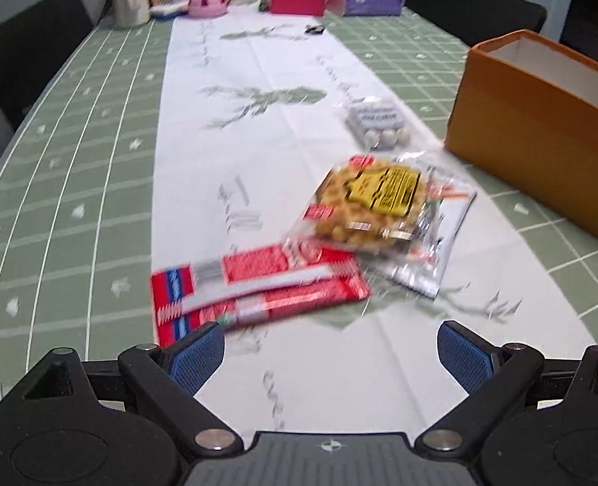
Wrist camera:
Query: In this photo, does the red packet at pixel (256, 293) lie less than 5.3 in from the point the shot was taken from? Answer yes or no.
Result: no
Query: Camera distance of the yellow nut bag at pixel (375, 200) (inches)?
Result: The camera is 10.5 in from the yellow nut bag at pixel (375, 200).
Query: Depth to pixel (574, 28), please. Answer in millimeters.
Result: I'd say 2140 mm.
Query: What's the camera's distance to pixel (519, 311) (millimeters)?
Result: It's 243 mm away.
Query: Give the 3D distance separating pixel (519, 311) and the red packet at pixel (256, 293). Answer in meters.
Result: Somewhere around 0.185 m.
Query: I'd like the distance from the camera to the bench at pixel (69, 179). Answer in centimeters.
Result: Around 33.7 cm.
